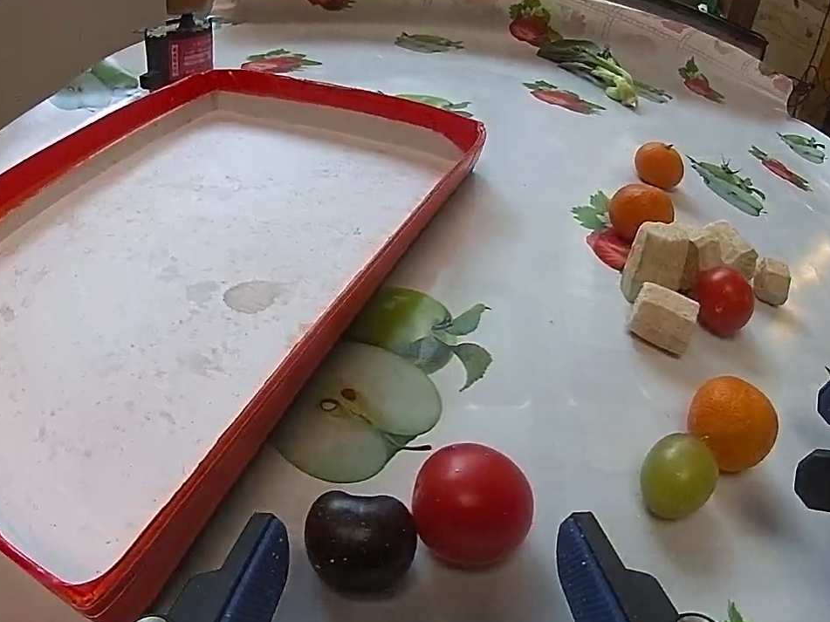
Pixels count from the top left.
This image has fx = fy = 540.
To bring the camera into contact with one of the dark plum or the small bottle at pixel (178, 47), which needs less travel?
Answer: The dark plum.
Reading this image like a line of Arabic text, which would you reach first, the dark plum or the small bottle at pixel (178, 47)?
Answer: The dark plum.
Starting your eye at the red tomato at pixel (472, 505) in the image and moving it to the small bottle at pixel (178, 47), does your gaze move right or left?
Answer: Left.
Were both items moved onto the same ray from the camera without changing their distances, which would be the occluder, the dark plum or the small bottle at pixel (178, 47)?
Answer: The dark plum.
